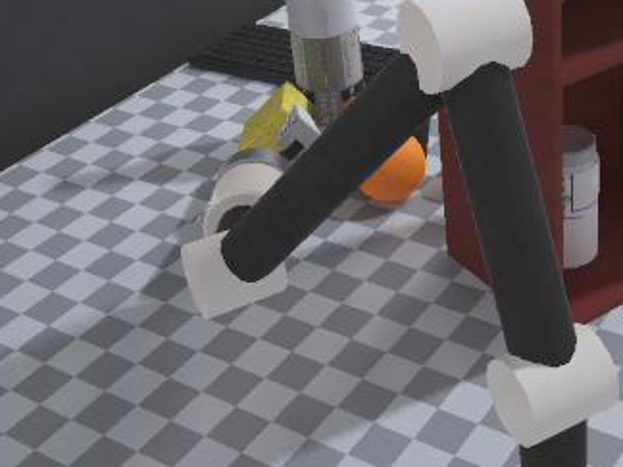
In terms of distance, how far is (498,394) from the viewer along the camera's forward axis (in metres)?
0.725

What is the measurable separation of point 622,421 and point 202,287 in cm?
34.4

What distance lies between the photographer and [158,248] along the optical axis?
1151 mm

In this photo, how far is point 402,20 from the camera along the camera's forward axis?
26.38 inches

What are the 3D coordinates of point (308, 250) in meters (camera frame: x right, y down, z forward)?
(-0.002, 0.017, 1.115)

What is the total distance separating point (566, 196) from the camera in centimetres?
97.1

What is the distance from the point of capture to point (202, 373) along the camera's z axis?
0.985m

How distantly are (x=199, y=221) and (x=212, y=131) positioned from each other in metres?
0.307

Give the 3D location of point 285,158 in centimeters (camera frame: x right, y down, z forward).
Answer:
(-2.4, -6.9, 101.4)

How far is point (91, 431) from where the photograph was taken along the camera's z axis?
946 millimetres

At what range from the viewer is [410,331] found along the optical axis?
99.3 centimetres

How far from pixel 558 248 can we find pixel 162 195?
49.9 centimetres

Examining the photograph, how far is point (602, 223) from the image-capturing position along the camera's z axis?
3.526ft
